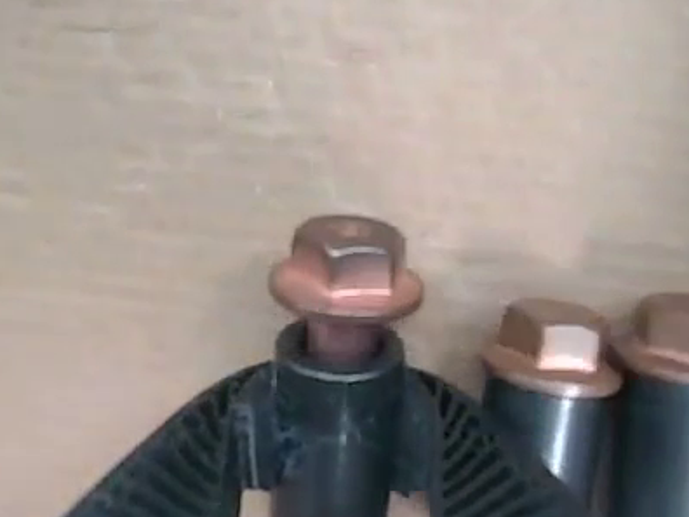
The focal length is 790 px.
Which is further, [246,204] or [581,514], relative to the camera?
[246,204]

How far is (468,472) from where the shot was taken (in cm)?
9.9

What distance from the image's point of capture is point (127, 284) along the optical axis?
0.152 m

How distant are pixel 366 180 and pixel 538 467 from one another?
0.062 meters

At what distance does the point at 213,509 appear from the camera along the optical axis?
0.094 metres

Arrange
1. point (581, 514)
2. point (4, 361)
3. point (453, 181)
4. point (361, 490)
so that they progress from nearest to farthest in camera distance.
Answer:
point (581, 514) < point (361, 490) < point (453, 181) < point (4, 361)

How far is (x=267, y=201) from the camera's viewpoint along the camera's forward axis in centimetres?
14.5

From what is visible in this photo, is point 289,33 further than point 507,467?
Yes

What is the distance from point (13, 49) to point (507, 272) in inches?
3.89

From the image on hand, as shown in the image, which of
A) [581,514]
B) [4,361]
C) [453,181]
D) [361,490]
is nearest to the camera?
[581,514]

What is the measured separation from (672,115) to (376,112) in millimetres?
50

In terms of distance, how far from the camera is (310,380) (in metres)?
0.109

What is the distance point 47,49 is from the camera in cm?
14.8

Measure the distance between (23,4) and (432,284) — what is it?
90mm

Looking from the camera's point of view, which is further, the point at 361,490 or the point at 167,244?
the point at 167,244

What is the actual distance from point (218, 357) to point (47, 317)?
0.111 feet

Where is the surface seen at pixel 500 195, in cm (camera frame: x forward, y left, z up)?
(13.7, -2.7, 1.1)

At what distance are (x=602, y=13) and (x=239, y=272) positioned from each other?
78 mm

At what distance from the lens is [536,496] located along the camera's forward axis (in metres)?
0.094

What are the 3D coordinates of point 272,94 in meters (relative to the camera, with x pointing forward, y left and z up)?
(0.142, 0.013, 0.029)

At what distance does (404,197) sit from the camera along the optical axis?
14.0 cm

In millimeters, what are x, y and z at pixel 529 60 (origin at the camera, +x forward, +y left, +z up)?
(133, -32, 34)

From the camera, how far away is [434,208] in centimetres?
13.9
